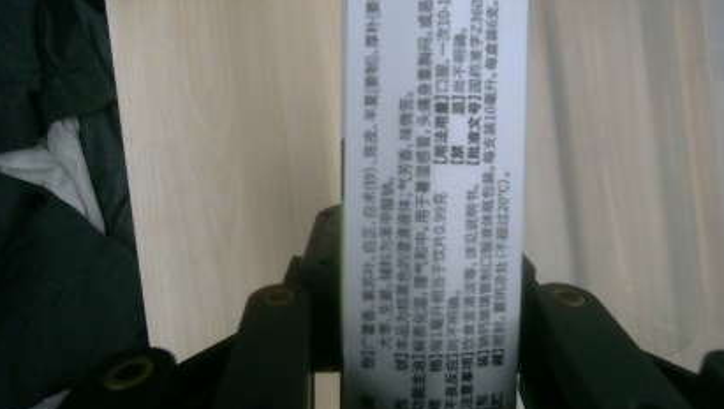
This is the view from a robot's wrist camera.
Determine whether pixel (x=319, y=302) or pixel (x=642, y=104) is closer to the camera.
pixel (x=319, y=302)

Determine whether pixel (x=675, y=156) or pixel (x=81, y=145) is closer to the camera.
pixel (x=675, y=156)

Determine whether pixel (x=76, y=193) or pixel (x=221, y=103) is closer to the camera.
pixel (x=221, y=103)

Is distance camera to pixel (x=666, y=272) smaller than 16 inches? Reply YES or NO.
YES

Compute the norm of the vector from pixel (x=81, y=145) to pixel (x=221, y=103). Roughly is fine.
around 7 inches

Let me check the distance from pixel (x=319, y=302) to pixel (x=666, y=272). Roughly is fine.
around 12 inches

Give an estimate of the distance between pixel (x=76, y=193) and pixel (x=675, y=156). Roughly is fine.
around 19 inches

